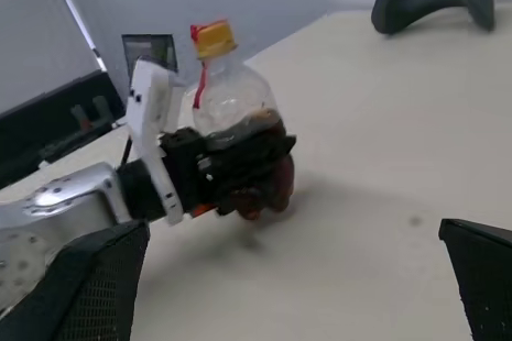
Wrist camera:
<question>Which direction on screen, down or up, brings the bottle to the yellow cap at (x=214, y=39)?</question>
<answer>up</answer>
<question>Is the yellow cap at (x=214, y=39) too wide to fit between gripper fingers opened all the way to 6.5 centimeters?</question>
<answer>no</answer>
